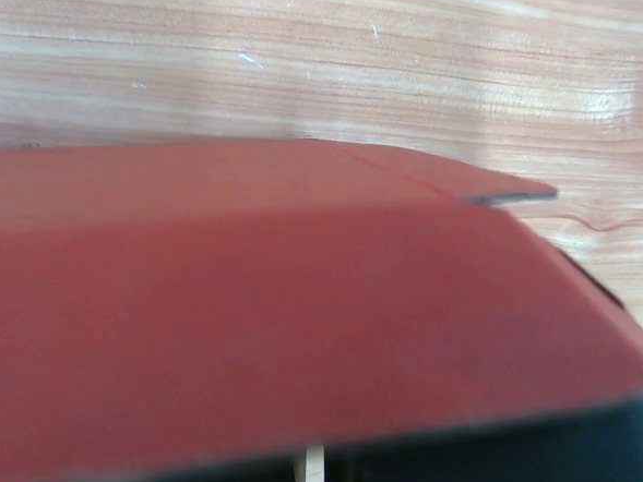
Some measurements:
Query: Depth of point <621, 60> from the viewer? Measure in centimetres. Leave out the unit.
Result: 16.8
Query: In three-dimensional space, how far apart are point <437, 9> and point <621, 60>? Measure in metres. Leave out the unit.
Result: 0.074
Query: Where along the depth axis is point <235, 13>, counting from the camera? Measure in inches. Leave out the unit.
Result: 5.4
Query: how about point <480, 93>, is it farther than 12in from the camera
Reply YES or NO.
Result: NO
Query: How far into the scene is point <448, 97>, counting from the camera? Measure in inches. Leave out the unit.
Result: 6.1
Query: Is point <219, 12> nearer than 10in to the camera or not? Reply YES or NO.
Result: YES
